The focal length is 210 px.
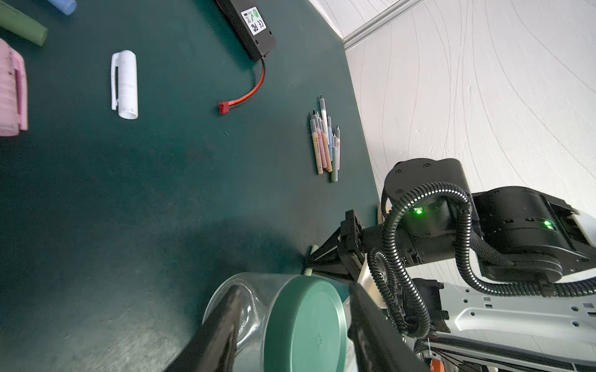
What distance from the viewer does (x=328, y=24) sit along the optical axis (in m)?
0.682

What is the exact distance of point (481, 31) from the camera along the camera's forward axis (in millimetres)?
589

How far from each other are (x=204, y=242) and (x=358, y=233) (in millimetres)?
189

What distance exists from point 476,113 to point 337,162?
0.456 m

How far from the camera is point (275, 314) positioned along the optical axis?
14.7cm

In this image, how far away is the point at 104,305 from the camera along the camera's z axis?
149 mm

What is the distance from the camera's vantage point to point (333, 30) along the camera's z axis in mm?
716

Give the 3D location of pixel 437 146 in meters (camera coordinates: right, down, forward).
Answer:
(0.448, -0.095, 0.652)

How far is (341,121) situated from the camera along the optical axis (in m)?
0.590

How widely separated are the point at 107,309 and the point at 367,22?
94.0cm

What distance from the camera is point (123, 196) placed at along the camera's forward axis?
17.1 centimetres

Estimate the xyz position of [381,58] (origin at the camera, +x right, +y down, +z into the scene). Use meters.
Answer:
(0.314, -0.402, 0.746)

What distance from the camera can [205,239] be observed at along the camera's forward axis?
21.7 centimetres

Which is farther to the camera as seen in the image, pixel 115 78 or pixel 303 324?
pixel 115 78

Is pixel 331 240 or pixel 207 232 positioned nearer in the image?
pixel 207 232

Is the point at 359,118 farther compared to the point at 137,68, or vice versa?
the point at 359,118

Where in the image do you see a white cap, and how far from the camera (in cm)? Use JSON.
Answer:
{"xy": [125, 85], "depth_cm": 17.9}

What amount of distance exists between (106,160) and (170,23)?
6.57 inches
